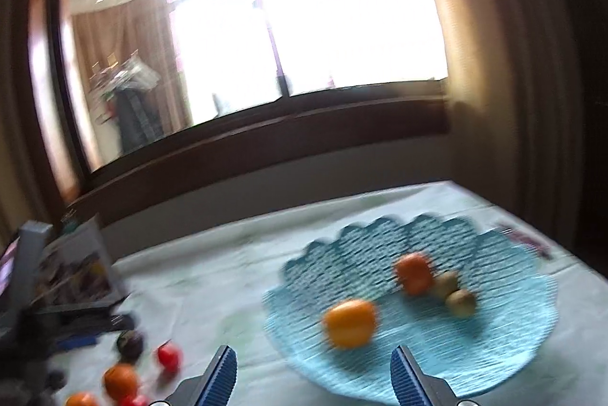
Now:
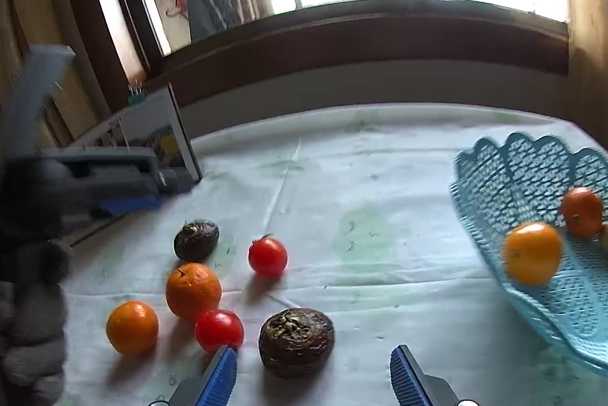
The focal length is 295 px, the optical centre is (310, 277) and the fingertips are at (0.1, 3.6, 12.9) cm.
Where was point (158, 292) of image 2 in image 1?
[97, 388]
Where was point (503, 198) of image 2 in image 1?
[337, 284]
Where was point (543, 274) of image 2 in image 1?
[357, 340]
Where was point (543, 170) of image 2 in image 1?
[378, 248]
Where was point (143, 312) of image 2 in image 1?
[89, 400]
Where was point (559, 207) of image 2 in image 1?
[397, 275]
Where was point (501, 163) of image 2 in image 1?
[334, 257]
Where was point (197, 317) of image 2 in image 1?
[125, 402]
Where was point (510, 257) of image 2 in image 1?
[327, 333]
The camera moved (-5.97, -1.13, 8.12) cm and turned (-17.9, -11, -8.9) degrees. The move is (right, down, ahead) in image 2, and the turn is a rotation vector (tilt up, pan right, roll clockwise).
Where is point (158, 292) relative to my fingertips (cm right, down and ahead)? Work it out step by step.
In image 1: (97, 388)
Lens distortion: too large to triangulate
Estimated depth ≈ 22.6 cm
Right of the camera ≈ -12.9 cm
Down from the camera ≈ 1.2 cm
From the fingertips = (right, down, depth) − fingertips = (-12.9, 1.2, 22.6) − (0.1, 3.6, 12.9) = (-13.0, -2.4, 9.7) cm
Between the fingers? no
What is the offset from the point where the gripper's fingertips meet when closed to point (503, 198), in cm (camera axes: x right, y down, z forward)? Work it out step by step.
In image 1: (337, 284)
Lens distortion: too large to triangulate
Estimated depth ≈ 17.9 cm
Right of the camera ≈ 14.3 cm
Down from the camera ≈ -5.9 cm
From the fingertips = (right, down, depth) − fingertips = (14.3, -5.9, 17.9) − (0.1, 3.6, 12.9) = (14.2, -9.5, 5.0) cm
Between the fingers? no
